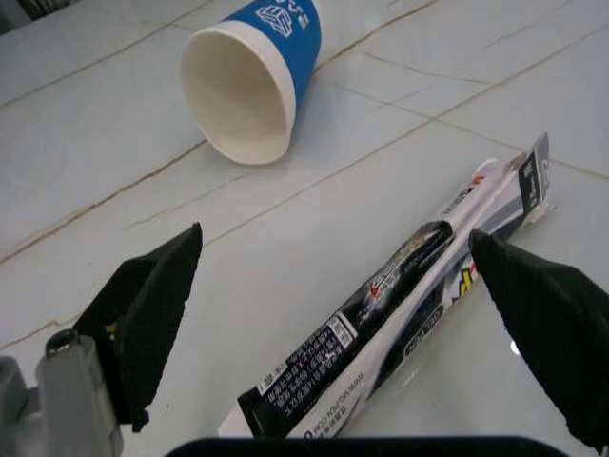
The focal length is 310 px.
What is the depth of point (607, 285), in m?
0.150
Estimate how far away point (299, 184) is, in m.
0.240
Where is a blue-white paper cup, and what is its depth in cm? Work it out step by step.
Position in the image: (245, 69)
Opposite edges: (184, 51), (305, 90)
Apparent size = √((305 − 184)² + (90 − 51)²) = 127 px
Physical size ≈ 9.2 cm
Distance = focal length × physical size ÷ apparent size = 310 × 9.2 ÷ 127 = 22.5 cm
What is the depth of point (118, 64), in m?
0.468
